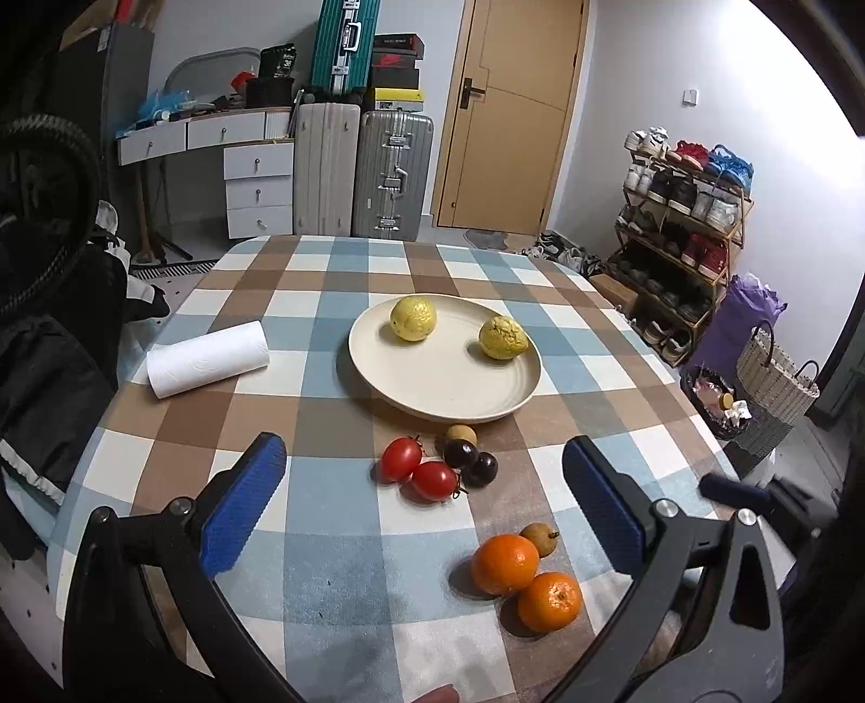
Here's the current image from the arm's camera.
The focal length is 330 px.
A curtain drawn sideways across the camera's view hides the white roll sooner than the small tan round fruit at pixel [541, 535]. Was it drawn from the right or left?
left
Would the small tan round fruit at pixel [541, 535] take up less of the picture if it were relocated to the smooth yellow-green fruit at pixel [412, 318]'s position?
yes
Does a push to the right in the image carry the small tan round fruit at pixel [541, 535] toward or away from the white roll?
away from
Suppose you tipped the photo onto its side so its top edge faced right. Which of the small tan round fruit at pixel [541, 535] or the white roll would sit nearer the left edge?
the small tan round fruit
